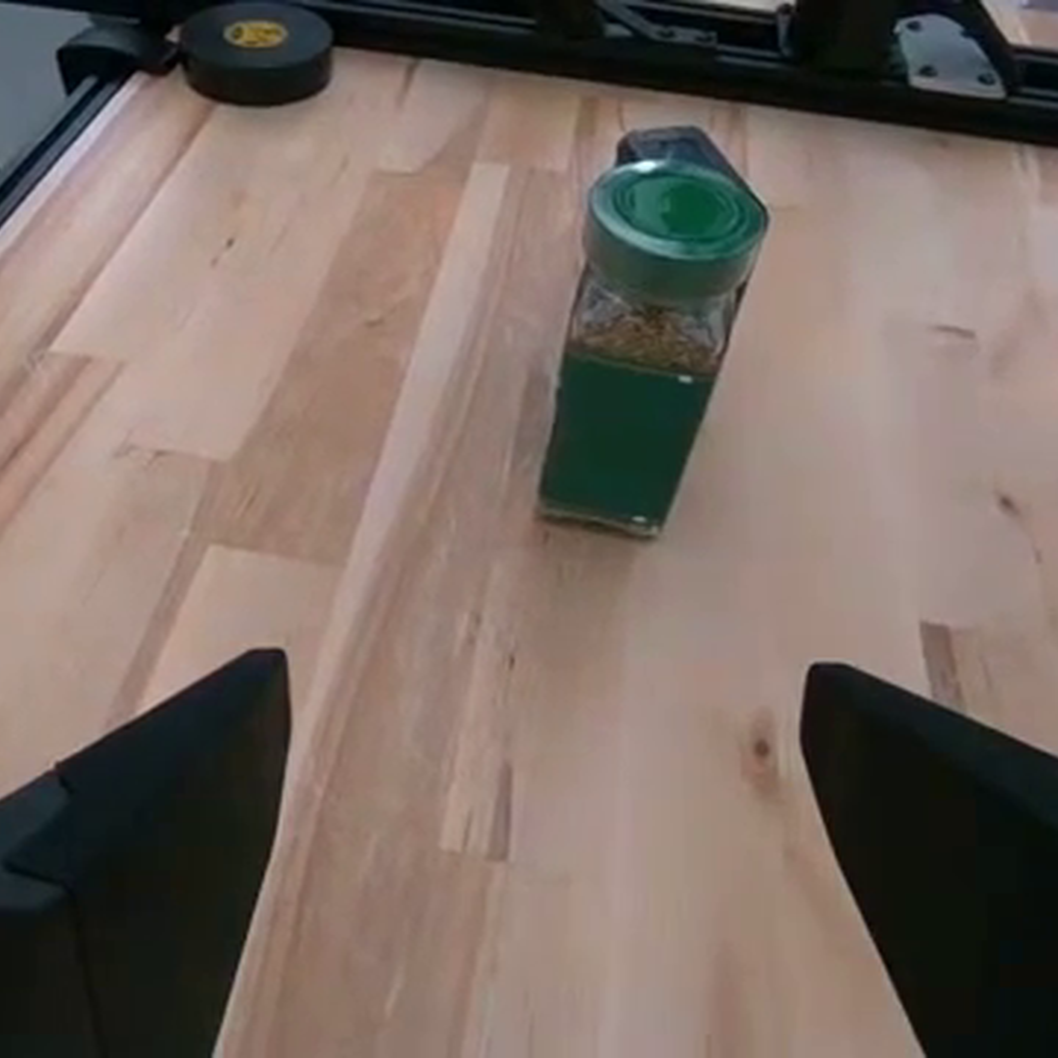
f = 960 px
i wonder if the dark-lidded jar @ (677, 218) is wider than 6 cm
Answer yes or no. No.
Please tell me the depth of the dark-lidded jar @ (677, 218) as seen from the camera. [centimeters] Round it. Roughly 24 cm from the viewpoint.
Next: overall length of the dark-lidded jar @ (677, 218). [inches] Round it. Approximately 4 in.
